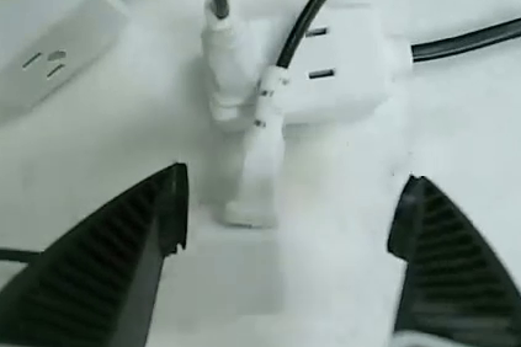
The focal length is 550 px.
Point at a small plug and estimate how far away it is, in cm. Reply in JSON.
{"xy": [254, 208], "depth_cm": 15.3}
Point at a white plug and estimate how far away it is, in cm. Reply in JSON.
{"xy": [21, 46], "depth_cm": 14.9}
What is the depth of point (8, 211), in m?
0.173
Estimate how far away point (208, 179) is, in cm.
16.7
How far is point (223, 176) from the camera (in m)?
0.166
